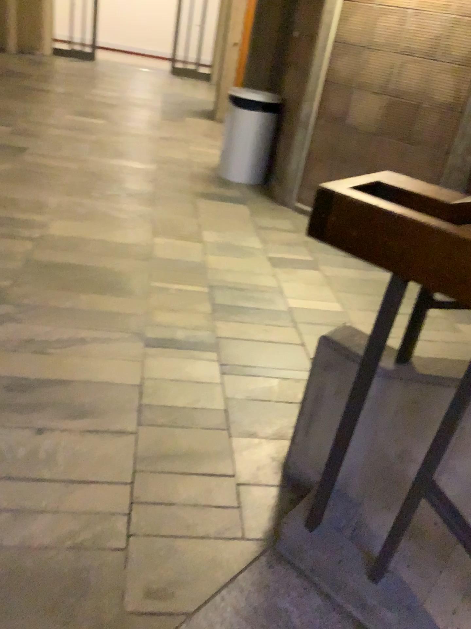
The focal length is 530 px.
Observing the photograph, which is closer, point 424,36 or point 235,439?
point 235,439

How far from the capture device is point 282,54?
15.5 ft

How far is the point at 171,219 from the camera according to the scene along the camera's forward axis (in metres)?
3.53

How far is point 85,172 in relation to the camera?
161 inches

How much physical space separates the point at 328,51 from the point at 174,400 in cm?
286

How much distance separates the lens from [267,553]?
138 centimetres

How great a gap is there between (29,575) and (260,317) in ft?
5.06

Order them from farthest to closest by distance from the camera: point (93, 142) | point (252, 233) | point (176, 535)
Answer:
1. point (93, 142)
2. point (252, 233)
3. point (176, 535)

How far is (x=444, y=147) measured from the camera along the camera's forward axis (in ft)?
10.8

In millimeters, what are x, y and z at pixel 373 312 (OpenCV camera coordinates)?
(726, 23, 2760)

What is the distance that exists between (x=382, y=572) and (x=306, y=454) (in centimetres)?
38

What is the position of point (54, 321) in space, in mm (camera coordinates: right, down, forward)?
(-745, 58, 2166)

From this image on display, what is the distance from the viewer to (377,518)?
1413 millimetres

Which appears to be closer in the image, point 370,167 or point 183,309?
point 183,309

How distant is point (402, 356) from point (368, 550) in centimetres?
51

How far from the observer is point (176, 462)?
1606 millimetres

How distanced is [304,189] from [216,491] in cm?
295

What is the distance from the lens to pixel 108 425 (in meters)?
1.69

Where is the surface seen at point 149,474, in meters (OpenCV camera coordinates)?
(-0.25, 0.49, 1.54)

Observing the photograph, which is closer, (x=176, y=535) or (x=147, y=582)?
(x=147, y=582)

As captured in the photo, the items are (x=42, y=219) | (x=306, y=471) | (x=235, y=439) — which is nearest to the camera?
(x=306, y=471)

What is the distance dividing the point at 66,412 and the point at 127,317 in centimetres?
68

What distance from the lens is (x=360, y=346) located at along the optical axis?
1.40 meters
